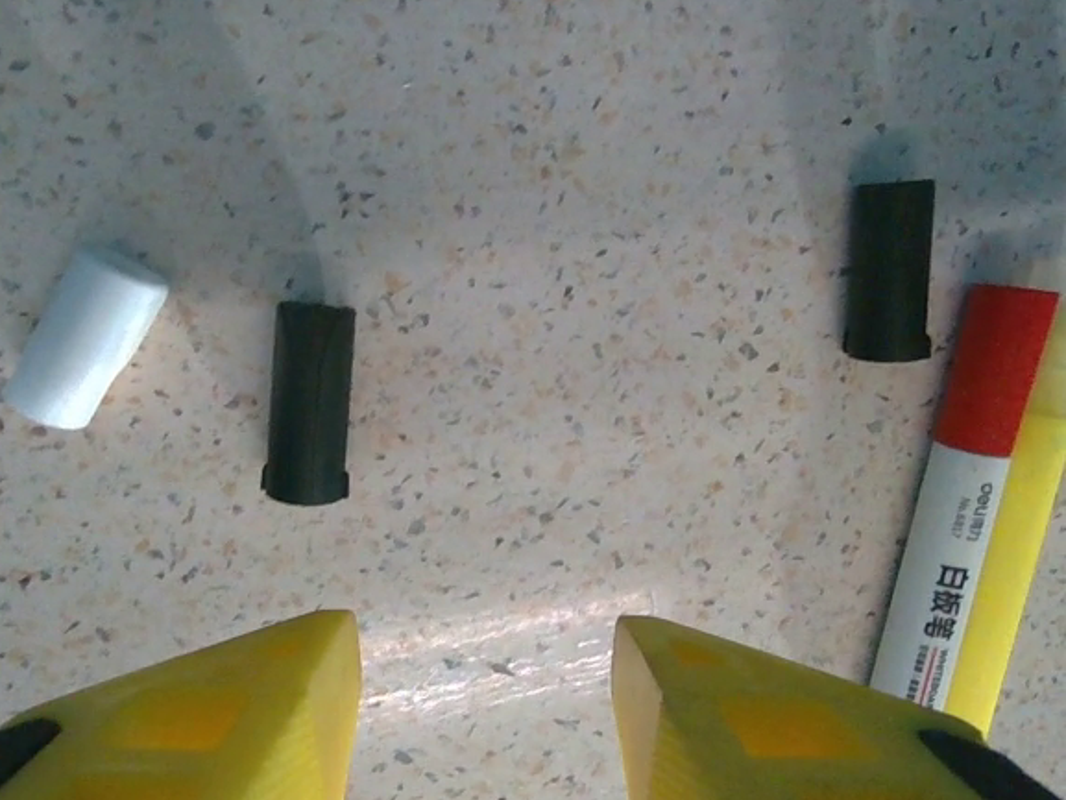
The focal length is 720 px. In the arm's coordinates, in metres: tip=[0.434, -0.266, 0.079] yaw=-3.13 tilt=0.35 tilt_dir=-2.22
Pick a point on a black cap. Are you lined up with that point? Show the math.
Black cap: at (891, 222)
Going straight down, the gripper lands at: (421, 490)
Error right in the image ≈ 0.099 m
Error up in the image ≈ 0.057 m
Image right, in the arm's axes = (cos(yaw), sin(yaw)) = (cos(-3.13), sin(-3.13)) = (-1.000, -0.012)
Image up, in the arm's axes = (-sin(yaw), cos(yaw)) = (0.012, -1.000)
Move = error right * image right + error up * image up = 0.099 * (-1.000, -0.012) + 0.057 * (0.012, -1.000) = (-0.098, -0.058) m
Goal = tip + move = (0.434, -0.266) + (-0.098, -0.058) = (0.336, -0.324) m
Length of the move = sqrt((-0.098)^2 + (-0.058)^2) = 0.114 m
Lined up (within 0.02 m)? 0.114 >= 0.02, so no
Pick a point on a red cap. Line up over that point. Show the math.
Red cap: at (1005, 320)
Going straight down, the gripper lands at: (421, 490)
Error right in the image ≈ 0.126 m
Error up in the image ≈ 0.036 m
Image right, in the arm's axes = (cos(yaw), sin(yaw)) = (cos(-3.13), sin(-3.13)) = (-1.000, -0.012)
Image up, in the arm's axes = (-sin(yaw), cos(yaw)) = (0.012, -1.000)
Move = error right * image right + error up * image up = 0.126 * (-1.000, -0.012) + 0.036 * (0.012, -1.000) = (-0.126, -0.038) m
Goal = tip + move = (0.434, -0.266) + (-0.126, -0.038) = (0.308, -0.304) m
Length of the move = sqrt((-0.126)^2 + (-0.038)^2) = 0.132 m
Lined up already (within 0.02 m)? 0.132 >= 0.02, so no
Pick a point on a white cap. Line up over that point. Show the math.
White cap: at (108, 298)
Going straight down, the gripper lands at: (421, 490)
Error right in the image ≈ -0.055 m
Error up in the image ≈ 0.044 m
Image right, in the arm's axes = (cos(yaw), sin(yaw)) = (cos(-3.13), sin(-3.13)) = (-1.000, -0.012)
Image up, in the arm's axes = (-sin(yaw), cos(yaw)) = (0.012, -1.000)
Move = error right * image right + error up * image up = -0.055 * (-1.000, -0.012) + 0.044 * (0.012, -1.000) = (0.056, -0.043) m
Goal = tip + move = (0.434, -0.266) + (0.056, -0.043) = (0.490, -0.309) m
Length of the move = sqrt(0.056^2 + (-0.043)^2) = 0.071 m
Lined up already (within 0.02 m)? 0.071 >= 0.02, so no
